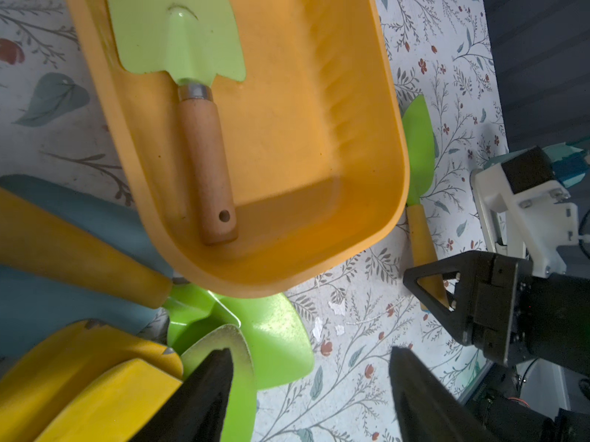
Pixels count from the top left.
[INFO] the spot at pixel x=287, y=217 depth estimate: 19.2 centimeters.
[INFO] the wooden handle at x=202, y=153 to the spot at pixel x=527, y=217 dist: 25.3 centimeters.
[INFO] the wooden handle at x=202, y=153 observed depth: 14.6 centimeters.
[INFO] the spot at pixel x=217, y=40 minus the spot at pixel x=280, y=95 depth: -3.7 centimeters.
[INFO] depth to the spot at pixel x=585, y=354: 14.6 centimeters.
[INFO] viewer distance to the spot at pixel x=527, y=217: 19.5 centimeters.
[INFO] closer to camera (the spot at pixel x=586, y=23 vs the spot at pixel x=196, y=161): The spot at pixel x=196, y=161.
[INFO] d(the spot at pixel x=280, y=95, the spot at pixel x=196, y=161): 8.9 centimeters.
